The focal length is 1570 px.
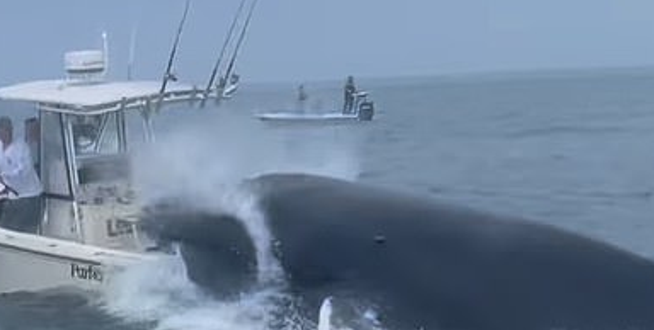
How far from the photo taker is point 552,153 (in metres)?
67.7

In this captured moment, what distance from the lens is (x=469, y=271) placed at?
19.4 meters

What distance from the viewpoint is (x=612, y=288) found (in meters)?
19.1

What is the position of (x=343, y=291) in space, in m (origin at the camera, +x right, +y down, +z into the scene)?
(0.20, 1.61, 19.89)

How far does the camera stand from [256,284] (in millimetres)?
21542

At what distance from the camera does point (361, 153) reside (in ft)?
248

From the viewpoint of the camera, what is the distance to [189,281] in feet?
75.6

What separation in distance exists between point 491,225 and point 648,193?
82.8 feet

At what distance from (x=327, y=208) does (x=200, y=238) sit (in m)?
2.31

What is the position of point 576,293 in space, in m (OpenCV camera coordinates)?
(3.02, 1.56, 19.00)

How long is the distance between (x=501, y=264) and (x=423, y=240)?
1.18 m

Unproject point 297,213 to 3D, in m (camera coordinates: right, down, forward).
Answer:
(-0.40, 0.66, 21.26)

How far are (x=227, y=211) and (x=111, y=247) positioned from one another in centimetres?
403

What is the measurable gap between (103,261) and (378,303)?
19.8 ft

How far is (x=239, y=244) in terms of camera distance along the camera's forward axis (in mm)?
21762

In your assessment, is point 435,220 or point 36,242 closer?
point 435,220

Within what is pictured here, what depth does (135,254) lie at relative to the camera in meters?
23.8

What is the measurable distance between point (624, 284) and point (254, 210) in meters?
5.40

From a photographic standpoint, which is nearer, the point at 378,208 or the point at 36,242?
the point at 378,208

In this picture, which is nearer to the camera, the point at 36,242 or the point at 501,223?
the point at 501,223

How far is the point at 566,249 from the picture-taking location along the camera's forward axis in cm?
1992
